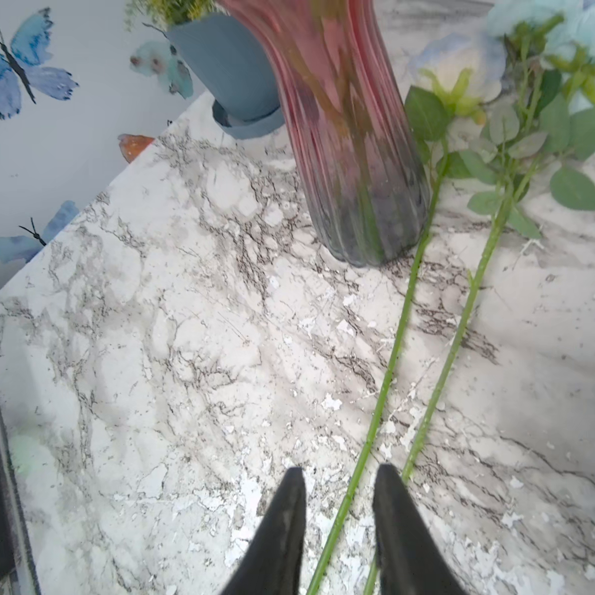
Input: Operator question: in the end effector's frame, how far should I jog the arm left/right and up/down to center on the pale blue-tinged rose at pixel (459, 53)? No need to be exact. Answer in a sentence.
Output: It's 11 centimetres right and 14 centimetres up.
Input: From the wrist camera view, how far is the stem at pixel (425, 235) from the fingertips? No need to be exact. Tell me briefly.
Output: 24 centimetres, roughly.
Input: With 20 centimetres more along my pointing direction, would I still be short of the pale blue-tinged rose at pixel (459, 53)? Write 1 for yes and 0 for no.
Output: 1
